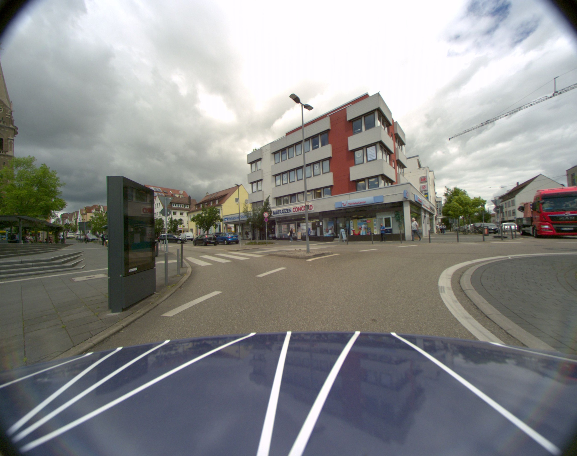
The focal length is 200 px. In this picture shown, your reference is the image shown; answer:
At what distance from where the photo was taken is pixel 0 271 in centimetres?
745

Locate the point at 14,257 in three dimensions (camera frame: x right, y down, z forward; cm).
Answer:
(-1436, 140, 1058)

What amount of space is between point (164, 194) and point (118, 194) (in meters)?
74.3

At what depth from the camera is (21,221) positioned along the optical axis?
744 inches

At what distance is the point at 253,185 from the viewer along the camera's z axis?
36.1m

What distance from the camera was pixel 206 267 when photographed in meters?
9.53

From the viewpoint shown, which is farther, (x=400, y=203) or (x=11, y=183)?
(x=11, y=183)

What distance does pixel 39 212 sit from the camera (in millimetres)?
40438

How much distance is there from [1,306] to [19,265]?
16.1 ft

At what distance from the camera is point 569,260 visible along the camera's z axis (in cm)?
723

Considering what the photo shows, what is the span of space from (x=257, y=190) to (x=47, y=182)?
44933 mm

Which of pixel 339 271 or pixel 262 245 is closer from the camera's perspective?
pixel 339 271

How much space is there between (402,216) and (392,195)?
83.4 inches

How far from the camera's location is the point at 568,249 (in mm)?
9874

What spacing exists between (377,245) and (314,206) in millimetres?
9781

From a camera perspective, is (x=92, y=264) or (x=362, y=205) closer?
(x=92, y=264)

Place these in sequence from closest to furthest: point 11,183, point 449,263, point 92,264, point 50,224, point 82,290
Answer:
point 82,290, point 449,263, point 92,264, point 50,224, point 11,183

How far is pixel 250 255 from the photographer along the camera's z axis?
12832mm

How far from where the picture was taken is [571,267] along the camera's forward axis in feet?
20.9

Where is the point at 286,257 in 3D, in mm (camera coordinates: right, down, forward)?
(-147, 1447, 10622)

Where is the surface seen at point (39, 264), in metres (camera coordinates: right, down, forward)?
(-10.37, 1.41, 8.38)

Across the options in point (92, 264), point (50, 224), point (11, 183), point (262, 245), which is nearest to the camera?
point (92, 264)

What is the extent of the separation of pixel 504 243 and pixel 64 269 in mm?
24222
